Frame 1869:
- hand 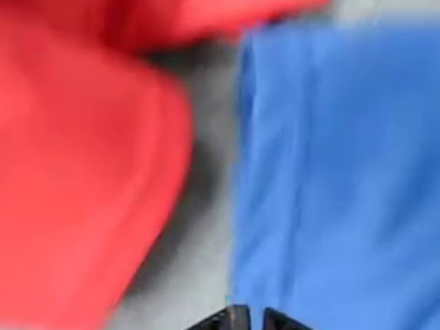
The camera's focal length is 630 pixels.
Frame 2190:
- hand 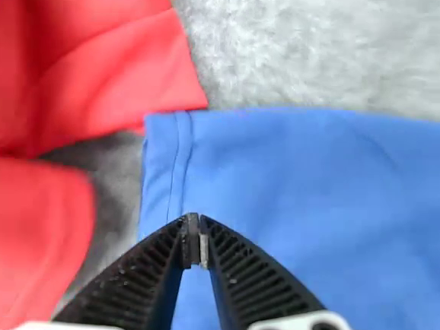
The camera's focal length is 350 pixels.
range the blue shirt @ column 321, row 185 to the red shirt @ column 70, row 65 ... 11 cm
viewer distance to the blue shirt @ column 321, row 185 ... 16 cm
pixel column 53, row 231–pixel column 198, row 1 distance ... 10 cm
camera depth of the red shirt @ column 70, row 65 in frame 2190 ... 12 cm
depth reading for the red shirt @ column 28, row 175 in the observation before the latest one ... 15 cm
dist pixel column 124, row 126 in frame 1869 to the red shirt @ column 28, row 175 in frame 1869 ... 3 cm
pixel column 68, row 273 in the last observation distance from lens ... 13 cm
